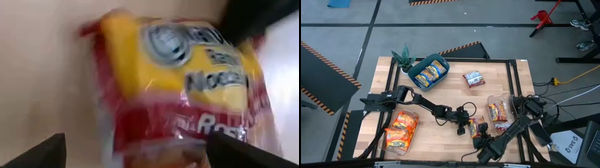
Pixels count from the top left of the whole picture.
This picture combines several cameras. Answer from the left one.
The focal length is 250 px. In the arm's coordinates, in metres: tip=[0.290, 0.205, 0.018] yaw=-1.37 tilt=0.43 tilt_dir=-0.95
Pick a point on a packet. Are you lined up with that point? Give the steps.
Packet: at (177, 82)
Spot straight below the gripper: (139, 147)
Offset right in the image ≈ 0.018 m
Offset up in the image ≈ 0.027 m
Image right, in the arm's axes = (cos(yaw), sin(yaw)) = (cos(-1.37), sin(-1.37)) = (0.199, -0.980)
Image up, in the arm's axes = (-sin(yaw), cos(yaw)) = (0.980, 0.199)
Move = offset right × image right + offset up × image up = 0.018 × (0.199, -0.980) + 0.027 × (0.980, 0.199) = (0.030, -0.012) m
Goal = tip + move = (0.290, 0.205) + (0.030, -0.012) = (0.320, 0.193) m
Distance to move = √(0.030² + (-0.012)²) = 0.032 m
Lined up (within 0.02 m)? 0.032 ≥ 0.02, so no
